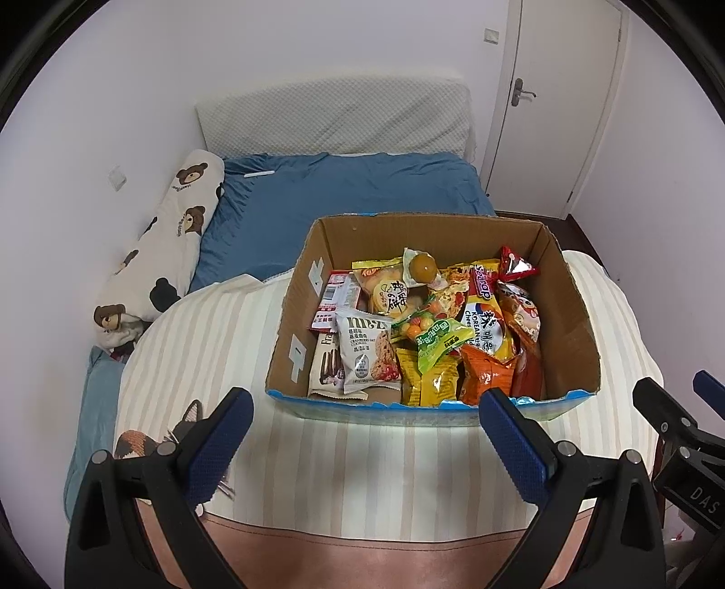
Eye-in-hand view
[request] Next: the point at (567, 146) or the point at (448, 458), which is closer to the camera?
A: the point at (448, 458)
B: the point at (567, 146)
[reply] A
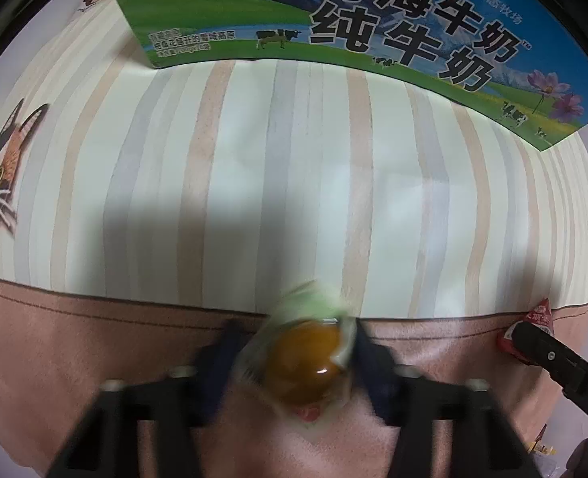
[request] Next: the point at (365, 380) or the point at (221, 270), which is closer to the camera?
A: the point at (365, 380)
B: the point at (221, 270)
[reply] A
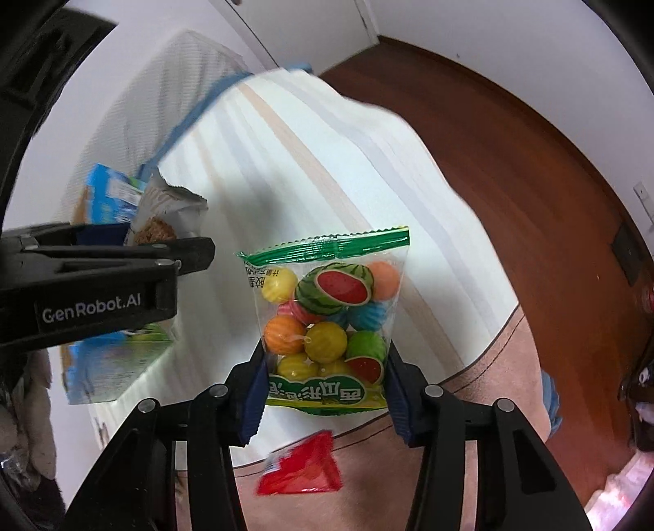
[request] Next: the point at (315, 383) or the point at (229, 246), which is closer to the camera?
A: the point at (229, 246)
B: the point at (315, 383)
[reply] B
